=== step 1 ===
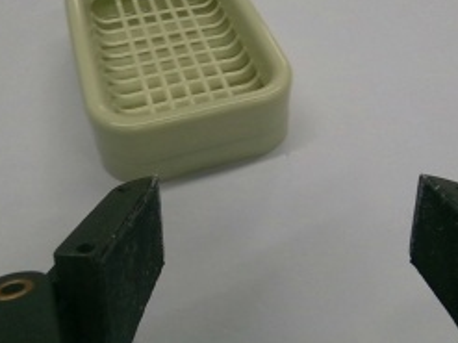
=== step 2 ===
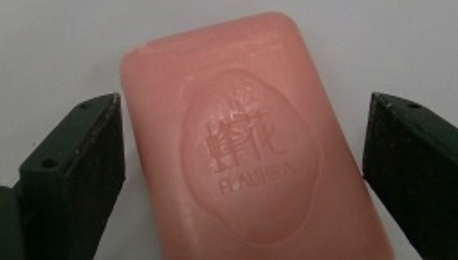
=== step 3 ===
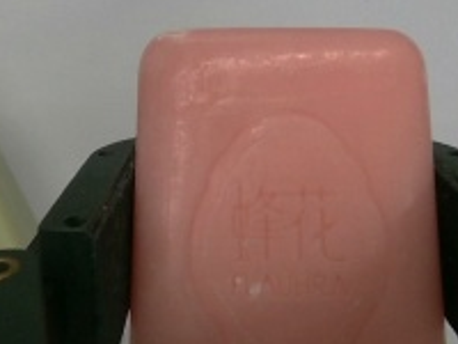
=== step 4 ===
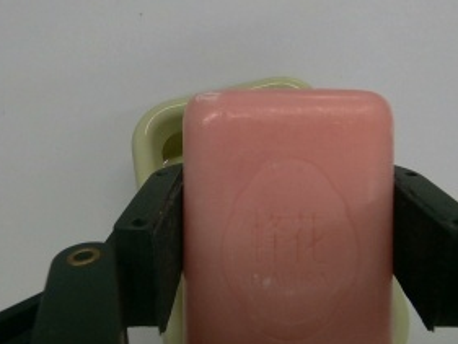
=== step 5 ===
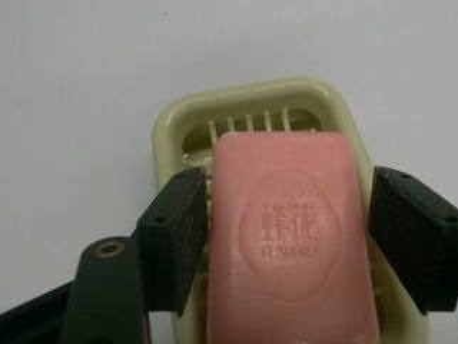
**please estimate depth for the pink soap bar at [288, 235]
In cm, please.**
Approx. 8.0 cm.

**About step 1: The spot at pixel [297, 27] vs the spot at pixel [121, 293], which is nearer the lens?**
The spot at pixel [121, 293].

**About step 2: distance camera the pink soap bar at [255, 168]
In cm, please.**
Approx. 9.7 cm.

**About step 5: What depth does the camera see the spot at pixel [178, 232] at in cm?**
Approx. 7.1 cm.

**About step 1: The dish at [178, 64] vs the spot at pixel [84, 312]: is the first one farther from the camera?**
Yes.

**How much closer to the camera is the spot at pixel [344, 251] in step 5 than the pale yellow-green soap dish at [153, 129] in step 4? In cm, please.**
7.4 cm.

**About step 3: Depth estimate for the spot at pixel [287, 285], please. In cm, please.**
Approx. 7.8 cm.

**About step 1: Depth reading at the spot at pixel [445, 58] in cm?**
Approx. 22.3 cm.

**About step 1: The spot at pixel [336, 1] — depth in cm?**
Approx. 25.6 cm.

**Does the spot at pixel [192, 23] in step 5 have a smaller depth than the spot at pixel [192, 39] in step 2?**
No.

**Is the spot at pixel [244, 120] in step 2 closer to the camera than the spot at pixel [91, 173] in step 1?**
Yes.

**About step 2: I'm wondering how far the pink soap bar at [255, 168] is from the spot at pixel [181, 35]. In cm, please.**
Approx. 4.2 cm.

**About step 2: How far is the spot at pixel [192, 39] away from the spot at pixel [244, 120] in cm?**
Approx. 2.7 cm.

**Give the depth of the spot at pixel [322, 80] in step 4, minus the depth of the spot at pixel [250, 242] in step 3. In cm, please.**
11.5 cm.

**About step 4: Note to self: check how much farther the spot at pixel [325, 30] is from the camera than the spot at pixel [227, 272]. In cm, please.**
Approx. 12.8 cm.

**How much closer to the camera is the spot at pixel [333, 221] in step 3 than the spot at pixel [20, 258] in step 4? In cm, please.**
8.7 cm.

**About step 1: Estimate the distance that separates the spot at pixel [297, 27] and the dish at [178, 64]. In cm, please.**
Approx. 8.7 cm.

